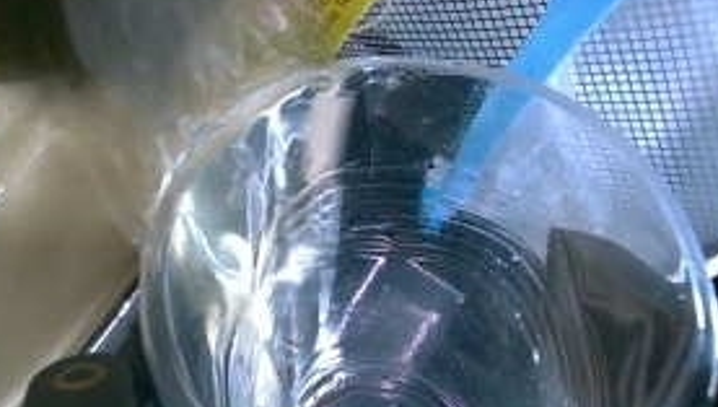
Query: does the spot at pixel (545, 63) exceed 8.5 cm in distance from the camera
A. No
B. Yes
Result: B
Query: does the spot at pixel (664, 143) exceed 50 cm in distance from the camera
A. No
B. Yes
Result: A
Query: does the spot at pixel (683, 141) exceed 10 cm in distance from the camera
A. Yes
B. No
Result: A
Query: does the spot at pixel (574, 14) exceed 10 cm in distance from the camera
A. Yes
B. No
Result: A
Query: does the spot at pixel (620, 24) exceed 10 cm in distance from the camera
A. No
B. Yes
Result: B
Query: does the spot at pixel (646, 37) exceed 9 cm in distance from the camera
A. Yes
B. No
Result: A
